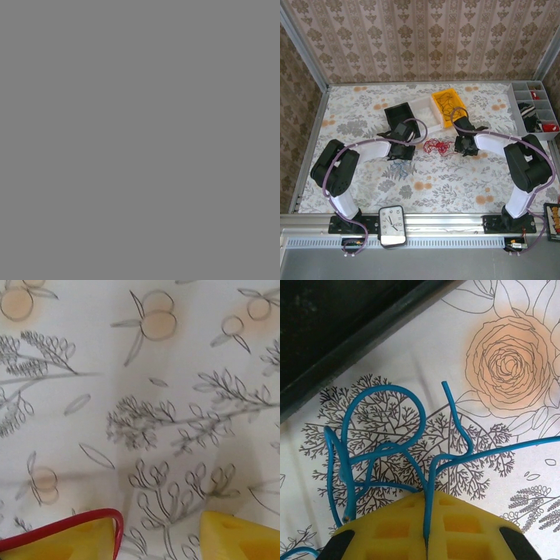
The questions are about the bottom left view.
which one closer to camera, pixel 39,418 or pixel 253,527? Pixel 253,527
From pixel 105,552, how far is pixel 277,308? Roughly 3.4 inches
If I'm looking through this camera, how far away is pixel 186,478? Roughly 3.6 inches
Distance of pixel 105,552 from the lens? Roughly 3.1 inches
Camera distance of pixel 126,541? Roughly 3.9 inches
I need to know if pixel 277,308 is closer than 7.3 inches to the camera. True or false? True
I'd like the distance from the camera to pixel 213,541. Roughly 3.0 inches
